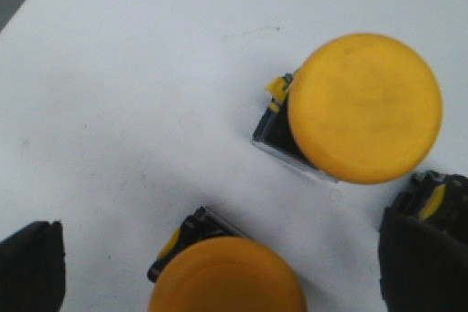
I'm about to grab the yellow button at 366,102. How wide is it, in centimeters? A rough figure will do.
Just about 4cm.
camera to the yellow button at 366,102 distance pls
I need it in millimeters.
Looks like 111mm.
